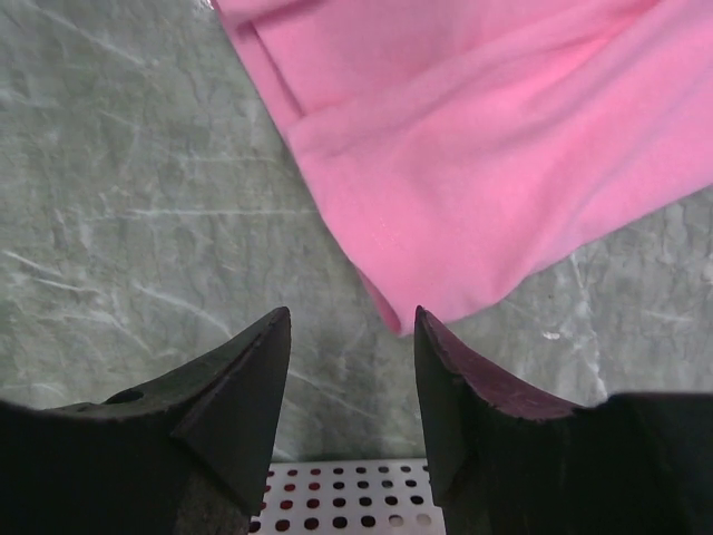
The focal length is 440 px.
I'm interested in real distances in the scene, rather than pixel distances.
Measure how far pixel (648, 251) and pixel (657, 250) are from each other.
0.5 centimetres.

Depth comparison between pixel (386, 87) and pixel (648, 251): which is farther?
Pixel (648, 251).

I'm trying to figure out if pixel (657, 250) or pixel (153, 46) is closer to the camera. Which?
Pixel (153, 46).

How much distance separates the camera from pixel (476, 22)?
17.5 centimetres.

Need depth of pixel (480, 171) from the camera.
19.3 centimetres.

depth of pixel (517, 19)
17.6 centimetres.

